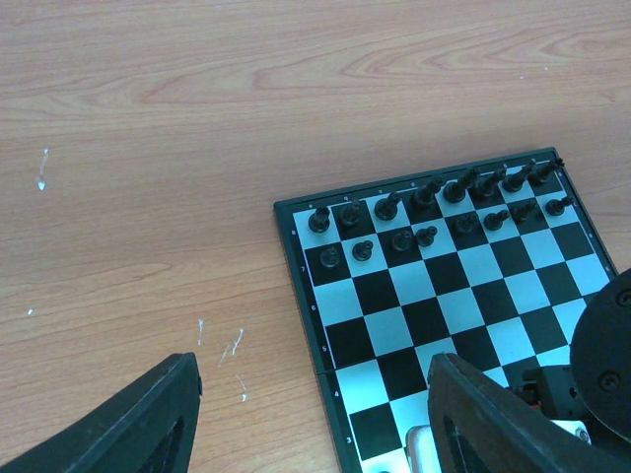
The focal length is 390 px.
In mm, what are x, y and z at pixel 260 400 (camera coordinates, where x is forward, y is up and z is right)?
(289, -122, -38)

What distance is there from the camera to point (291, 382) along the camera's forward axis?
0.295 m

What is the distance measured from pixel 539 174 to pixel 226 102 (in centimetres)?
30.2

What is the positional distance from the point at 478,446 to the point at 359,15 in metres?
0.457

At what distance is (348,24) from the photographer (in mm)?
420

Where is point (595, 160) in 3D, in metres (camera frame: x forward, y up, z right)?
(0.393, 0.081, 0.293)

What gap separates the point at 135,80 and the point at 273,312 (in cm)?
26.1

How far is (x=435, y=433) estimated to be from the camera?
9.5 centimetres

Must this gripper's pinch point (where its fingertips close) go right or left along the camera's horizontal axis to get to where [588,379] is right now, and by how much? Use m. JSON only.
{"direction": "right", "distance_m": 0.083}

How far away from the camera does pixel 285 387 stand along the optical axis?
0.293 meters

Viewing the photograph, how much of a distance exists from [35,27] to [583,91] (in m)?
0.578

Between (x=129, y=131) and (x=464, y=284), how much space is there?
32.5 cm

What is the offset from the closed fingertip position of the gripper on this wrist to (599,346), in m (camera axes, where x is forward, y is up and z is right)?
(0.024, 0.000, 0.089)

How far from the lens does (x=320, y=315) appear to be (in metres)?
0.298

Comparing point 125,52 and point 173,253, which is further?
point 125,52

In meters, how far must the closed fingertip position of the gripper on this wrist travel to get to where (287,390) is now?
0.215

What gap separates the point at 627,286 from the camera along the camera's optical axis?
0.122 meters

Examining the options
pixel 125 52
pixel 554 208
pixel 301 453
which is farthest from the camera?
pixel 125 52

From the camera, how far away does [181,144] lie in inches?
13.83

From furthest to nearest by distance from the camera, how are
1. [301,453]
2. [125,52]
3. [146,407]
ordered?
[125,52] > [301,453] > [146,407]

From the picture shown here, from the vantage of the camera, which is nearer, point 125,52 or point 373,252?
point 373,252

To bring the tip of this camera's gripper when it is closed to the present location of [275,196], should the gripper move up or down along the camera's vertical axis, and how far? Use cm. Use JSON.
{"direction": "up", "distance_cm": 7.2}

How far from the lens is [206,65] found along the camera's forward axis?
0.383 metres

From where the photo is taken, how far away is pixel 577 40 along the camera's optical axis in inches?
17.61

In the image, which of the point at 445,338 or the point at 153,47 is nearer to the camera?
the point at 445,338

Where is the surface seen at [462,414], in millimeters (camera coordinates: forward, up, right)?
(78, -36, 31)

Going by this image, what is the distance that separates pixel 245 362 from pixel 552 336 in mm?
247
